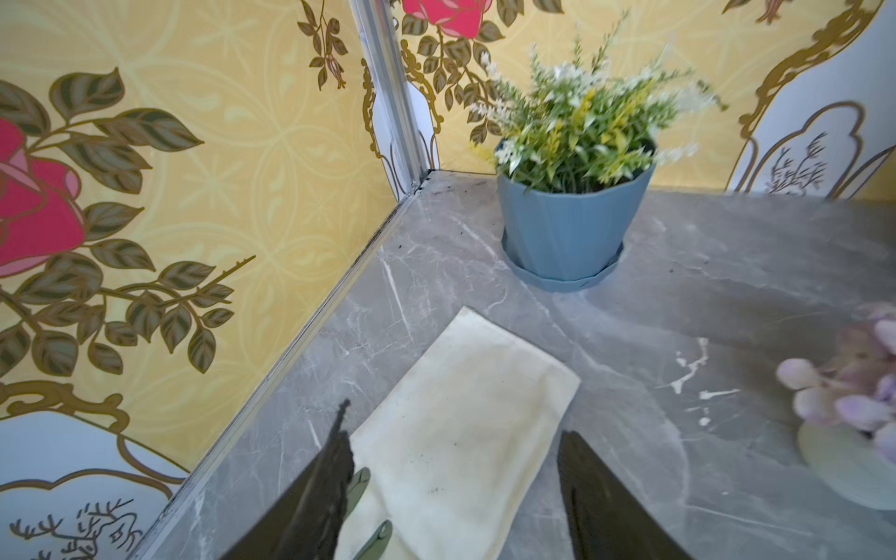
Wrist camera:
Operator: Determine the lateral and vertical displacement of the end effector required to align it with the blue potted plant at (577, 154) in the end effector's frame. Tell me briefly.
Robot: Go 9.4 centimeters to the right and 5.5 centimeters up.
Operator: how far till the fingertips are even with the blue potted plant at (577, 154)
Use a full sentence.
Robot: To be level with the blue potted plant at (577, 154), the gripper must still advance 18.3 centimeters.
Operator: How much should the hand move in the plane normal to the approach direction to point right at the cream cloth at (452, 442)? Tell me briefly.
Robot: You'd move 0.2 centimeters to the right and 13.3 centimeters down.
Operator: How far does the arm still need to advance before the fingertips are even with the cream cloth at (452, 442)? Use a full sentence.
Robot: The approach depth from the fingertips to the cream cloth is about 9.9 centimeters.
